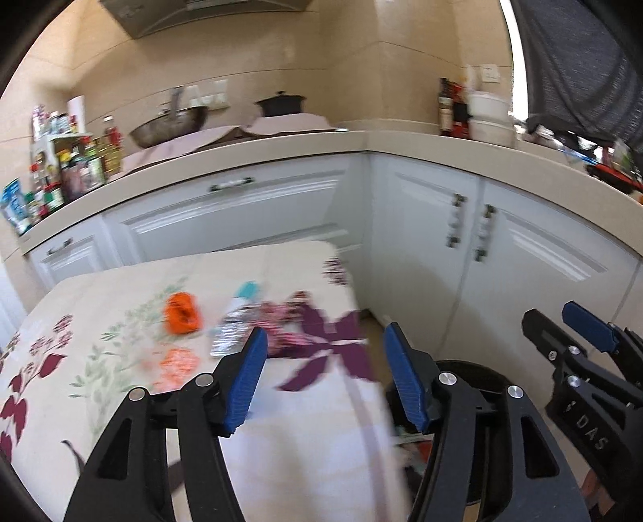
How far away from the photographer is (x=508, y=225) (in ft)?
1.150

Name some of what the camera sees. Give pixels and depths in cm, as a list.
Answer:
- table [121,304]: 28.8 cm

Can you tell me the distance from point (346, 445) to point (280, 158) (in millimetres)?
621

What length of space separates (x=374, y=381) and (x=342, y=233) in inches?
25.34

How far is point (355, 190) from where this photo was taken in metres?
0.737

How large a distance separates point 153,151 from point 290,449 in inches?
32.77

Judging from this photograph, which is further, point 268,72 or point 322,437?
point 268,72

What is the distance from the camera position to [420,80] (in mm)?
669

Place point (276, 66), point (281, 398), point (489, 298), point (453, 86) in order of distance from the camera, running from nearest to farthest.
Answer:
point (281, 398)
point (489, 298)
point (453, 86)
point (276, 66)

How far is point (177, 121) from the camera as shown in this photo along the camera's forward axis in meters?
0.570

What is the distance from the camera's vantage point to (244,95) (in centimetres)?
88.5

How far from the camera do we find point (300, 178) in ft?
2.139

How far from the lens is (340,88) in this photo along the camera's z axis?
0.888 meters

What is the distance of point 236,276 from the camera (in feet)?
1.116

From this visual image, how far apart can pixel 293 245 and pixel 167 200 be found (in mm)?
398

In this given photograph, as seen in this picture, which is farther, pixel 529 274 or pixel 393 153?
pixel 393 153

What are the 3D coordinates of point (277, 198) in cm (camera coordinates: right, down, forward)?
(-13.0, -19.6, 65.3)

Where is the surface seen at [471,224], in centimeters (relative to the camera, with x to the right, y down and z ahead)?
(29.7, -9.1, 43.2)
